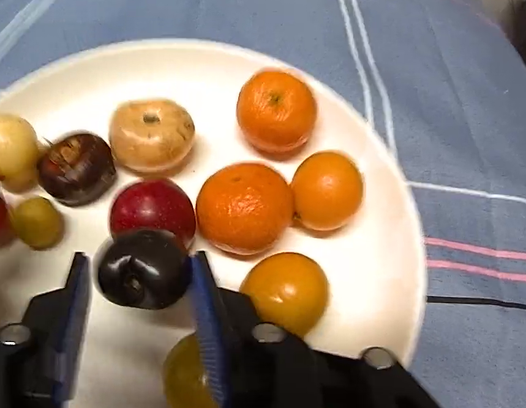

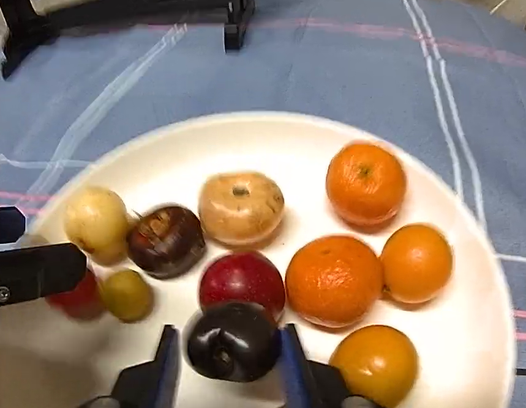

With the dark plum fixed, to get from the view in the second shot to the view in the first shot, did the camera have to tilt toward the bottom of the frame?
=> yes
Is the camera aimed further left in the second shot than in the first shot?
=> yes
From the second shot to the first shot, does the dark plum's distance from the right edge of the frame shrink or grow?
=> grow
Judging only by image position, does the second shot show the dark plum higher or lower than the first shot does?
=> lower
